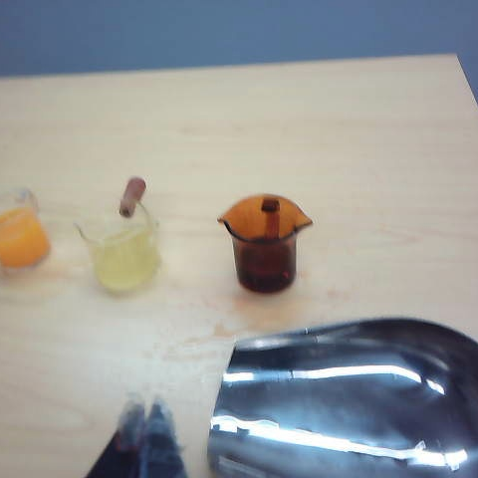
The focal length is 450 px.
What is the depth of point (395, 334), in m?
0.277
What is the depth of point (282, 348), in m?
0.299
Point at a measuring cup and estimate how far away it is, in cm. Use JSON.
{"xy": [265, 223], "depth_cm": 36.0}
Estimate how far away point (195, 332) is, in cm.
35.2
